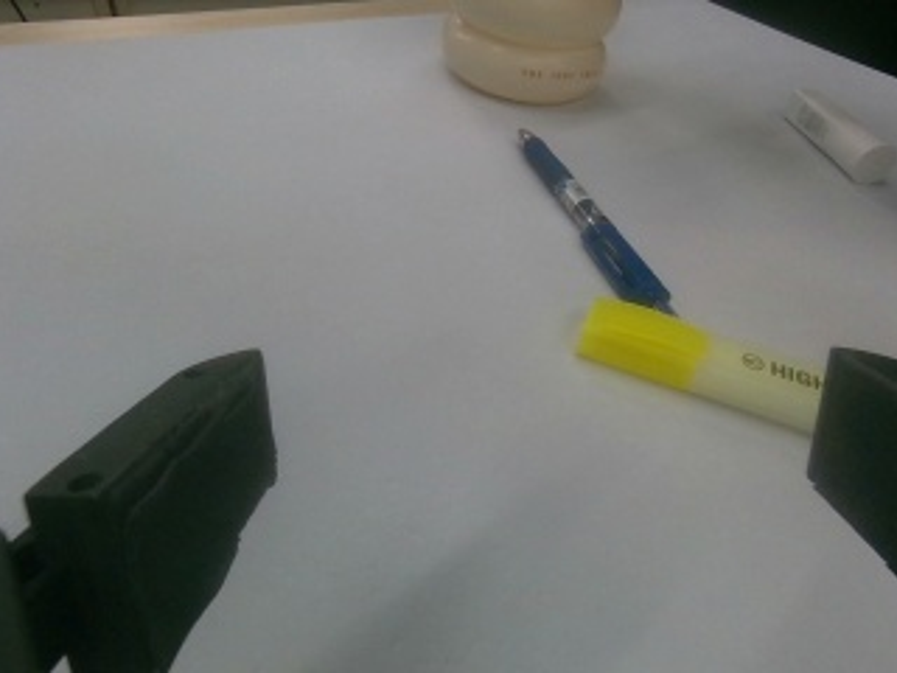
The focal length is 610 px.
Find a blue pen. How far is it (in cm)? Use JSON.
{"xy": [637, 287], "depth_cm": 23.5}
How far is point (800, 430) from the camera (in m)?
0.199
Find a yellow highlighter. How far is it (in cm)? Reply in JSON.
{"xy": [637, 340], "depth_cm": 20.3}
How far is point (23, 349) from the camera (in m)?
0.183
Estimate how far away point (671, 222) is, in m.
0.289
